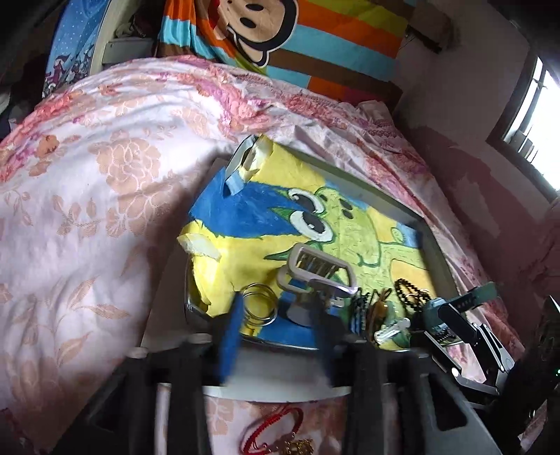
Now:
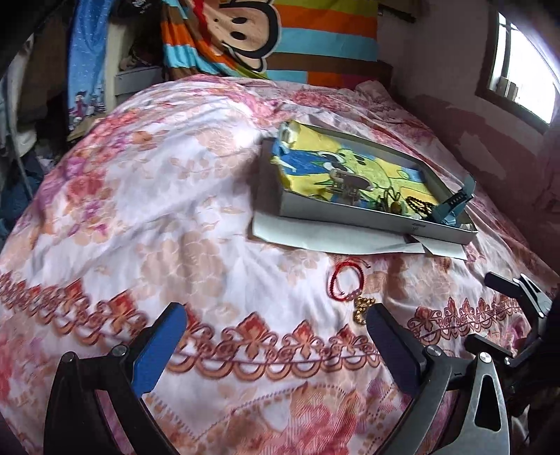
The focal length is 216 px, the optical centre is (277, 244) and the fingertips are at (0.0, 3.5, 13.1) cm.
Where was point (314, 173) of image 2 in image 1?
[272, 233]
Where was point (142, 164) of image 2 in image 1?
[22, 202]
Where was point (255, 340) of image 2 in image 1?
out of view
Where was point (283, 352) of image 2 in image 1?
out of view
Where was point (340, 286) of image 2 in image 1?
[260, 441]
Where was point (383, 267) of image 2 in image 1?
[335, 399]
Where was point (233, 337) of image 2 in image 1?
out of view
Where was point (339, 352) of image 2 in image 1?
out of view
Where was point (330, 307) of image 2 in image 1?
out of view
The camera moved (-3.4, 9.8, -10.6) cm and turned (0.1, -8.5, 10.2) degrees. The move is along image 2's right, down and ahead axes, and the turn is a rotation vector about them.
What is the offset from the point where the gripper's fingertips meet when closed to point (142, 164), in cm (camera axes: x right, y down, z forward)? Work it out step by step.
Match in image 1: (22, 202)
Lens distortion: too large to triangulate
Depth by eye ≈ 21.3 cm
Right of the camera ≈ -16.4 cm
Down from the camera ≈ -9.7 cm
Offset = (right, down, depth) − fingertips = (-16.4, -9.7, 21.3) − (0.0, 3.5, 13.1) = (-16.4, -13.2, 8.2) cm
Between the fingers? no
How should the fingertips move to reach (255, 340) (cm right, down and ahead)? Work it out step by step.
Match in image 1: out of view, so can't triangulate
Depth by eye ≈ 14.0 cm
Right of the camera ≈ -1.5 cm
Down from the camera ≈ 6.7 cm
Offset = (right, down, depth) − fingertips = (-1.5, 6.7, 14.0) − (0.0, 3.5, 13.1) = (-1.5, 3.2, 0.9) cm
Between the fingers? no
